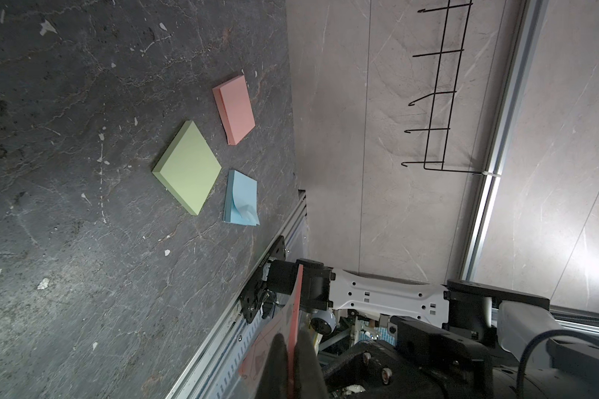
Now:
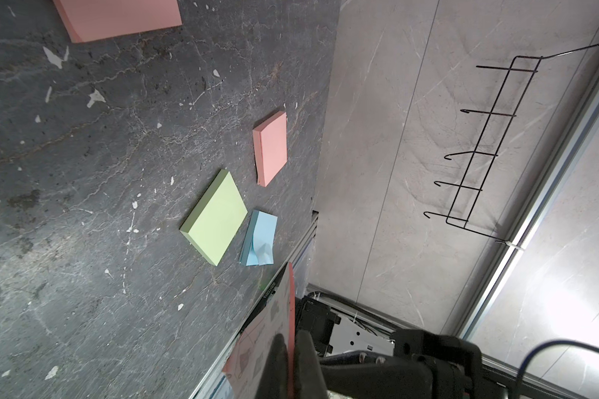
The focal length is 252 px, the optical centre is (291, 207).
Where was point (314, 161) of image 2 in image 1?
[288, 135]
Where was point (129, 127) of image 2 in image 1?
[83, 60]
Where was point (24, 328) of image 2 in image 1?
[10, 231]
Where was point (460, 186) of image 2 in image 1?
[429, 130]
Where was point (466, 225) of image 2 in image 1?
[443, 166]
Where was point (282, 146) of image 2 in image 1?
[247, 108]
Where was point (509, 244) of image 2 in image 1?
[486, 173]
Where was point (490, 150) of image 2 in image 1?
[449, 89]
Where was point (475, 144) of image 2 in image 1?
[433, 86]
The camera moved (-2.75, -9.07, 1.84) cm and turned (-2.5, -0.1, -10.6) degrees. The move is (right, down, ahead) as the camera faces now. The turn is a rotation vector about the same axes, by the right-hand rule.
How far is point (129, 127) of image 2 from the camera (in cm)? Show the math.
In image 1: (83, 60)
Lens distortion: small, but non-square pixels can throw off triangulation
Depth: about 17.0 cm
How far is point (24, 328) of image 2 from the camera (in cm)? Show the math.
In image 1: (10, 231)
Lens distortion: small, but non-square pixels can throw off triangulation
Depth: about 14.4 cm
